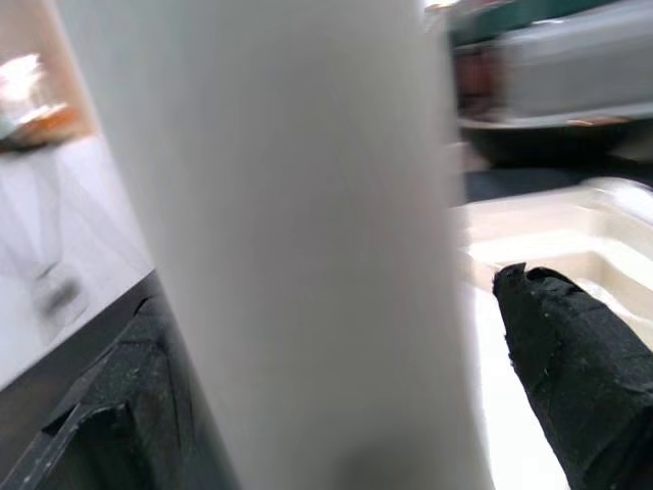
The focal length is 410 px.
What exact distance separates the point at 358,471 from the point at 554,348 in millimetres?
40

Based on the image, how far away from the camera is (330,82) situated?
1.87 inches

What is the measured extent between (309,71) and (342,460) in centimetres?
5.6

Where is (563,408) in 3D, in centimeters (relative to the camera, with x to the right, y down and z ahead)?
(3.9, 2.8, 6.8)

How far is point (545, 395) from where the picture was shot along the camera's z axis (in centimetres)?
7.3

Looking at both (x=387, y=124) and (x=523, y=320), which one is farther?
(x=523, y=320)

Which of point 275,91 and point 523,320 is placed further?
point 523,320

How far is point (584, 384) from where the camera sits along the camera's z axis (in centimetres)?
6.4

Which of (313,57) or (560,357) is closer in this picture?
(313,57)

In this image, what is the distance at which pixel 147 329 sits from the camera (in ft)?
0.228

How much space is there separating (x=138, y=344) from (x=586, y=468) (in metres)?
0.074

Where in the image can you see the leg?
[296, 236]

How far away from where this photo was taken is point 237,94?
0.157ft

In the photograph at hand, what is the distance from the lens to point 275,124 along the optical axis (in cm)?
4.8

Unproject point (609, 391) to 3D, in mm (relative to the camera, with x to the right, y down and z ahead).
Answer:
(40, 21, 59)

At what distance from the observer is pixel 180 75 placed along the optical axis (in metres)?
0.048

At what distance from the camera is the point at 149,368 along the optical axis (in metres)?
0.064
